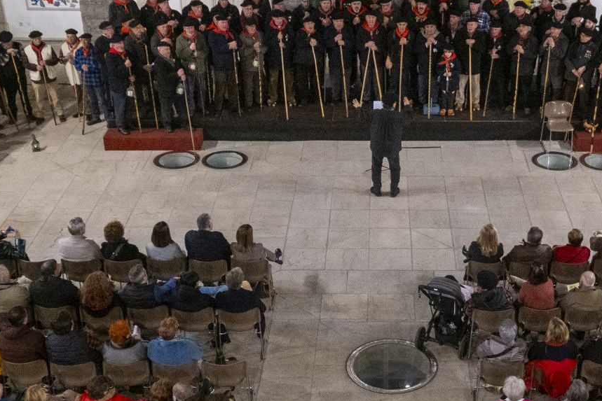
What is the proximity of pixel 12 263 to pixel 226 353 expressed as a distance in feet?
8.16

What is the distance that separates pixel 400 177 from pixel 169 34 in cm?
419

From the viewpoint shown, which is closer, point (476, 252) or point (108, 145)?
point (476, 252)

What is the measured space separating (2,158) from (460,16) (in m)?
7.57

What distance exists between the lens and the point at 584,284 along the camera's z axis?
9.55 m

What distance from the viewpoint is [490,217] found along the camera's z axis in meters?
13.4

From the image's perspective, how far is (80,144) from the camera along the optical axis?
53.3ft

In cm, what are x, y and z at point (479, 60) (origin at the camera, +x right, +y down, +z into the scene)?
(287, -225, 1599)

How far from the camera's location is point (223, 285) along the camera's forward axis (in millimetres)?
10496

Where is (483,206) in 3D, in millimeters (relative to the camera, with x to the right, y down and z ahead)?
(2534, 77, 13690)

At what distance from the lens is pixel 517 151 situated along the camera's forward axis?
1547cm

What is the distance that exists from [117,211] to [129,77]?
8.46 feet

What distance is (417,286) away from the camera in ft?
38.4

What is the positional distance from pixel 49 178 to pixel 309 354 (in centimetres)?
615

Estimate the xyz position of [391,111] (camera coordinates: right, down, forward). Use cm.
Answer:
(122, -119, 1344)

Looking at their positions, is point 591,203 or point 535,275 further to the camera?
point 591,203

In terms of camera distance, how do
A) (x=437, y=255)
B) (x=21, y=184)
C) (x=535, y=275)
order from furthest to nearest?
(x=21, y=184) → (x=437, y=255) → (x=535, y=275)

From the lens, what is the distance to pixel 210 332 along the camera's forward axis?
36.2 ft

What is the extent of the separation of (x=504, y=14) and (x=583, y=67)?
1.66 m

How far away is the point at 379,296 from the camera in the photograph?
11.6m

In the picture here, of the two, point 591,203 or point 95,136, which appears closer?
point 591,203

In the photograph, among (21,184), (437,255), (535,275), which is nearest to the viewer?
(535,275)

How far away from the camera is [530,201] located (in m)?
13.8
